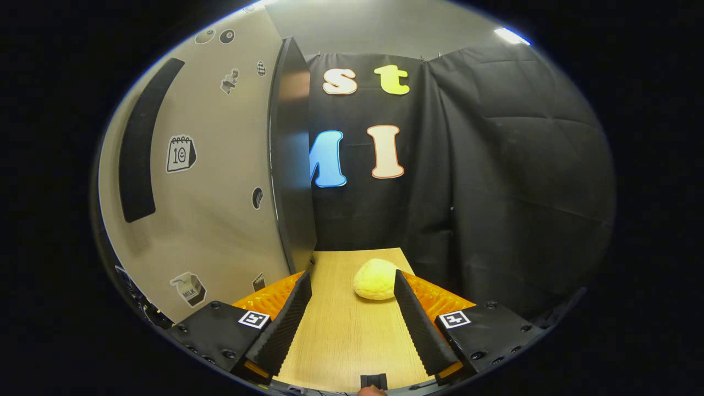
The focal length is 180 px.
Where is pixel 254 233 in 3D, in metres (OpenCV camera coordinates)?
(-0.165, 0.059, 0.258)

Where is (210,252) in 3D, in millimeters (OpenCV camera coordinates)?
(-165, 66, 146)

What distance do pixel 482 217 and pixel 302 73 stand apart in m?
0.97

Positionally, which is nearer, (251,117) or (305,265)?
(251,117)

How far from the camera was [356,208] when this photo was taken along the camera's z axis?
827mm

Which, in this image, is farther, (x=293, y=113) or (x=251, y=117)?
(x=293, y=113)

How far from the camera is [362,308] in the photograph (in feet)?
1.36

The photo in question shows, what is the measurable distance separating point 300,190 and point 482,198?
728 millimetres

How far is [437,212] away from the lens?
0.78 m

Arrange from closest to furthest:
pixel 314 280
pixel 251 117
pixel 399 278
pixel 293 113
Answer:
pixel 399 278
pixel 251 117
pixel 293 113
pixel 314 280

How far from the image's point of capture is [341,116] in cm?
75.0

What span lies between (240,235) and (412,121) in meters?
0.88

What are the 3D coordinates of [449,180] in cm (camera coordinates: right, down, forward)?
(45.1, -11.4, 73.0)

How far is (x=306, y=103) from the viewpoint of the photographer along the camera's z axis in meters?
0.55

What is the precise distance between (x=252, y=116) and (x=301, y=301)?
314 mm

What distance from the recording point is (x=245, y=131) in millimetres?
223

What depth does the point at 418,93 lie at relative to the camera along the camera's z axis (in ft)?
2.39

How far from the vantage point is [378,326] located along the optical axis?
334mm

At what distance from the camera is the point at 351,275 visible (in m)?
0.59

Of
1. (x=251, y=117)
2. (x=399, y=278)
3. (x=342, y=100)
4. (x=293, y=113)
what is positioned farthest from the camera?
(x=342, y=100)

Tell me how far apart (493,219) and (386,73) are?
3.335ft

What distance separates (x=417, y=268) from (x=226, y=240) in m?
0.93
